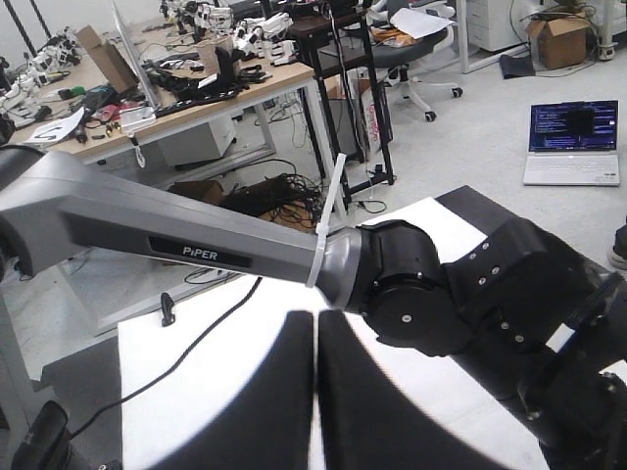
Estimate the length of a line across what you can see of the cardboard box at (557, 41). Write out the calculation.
Actual size ~ 29.8 cm
Opposite edges: (557, 18), (559, 68)
Apparent size = sqrt((559 - 557)**2 + (68 - 18)**2) = 50 px
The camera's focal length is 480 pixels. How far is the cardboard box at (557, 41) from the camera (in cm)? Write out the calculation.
Depth = focal length * actual size / apparent size = 480 * 29.8 / 50 = 286.1 cm
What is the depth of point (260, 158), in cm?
310.7
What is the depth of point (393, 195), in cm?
233.6
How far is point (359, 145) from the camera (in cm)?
264.3
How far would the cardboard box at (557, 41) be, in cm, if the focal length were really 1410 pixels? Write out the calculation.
Depth = focal length * actual size / apparent size = 1410 * 29.8 / 50 = 840.4 cm
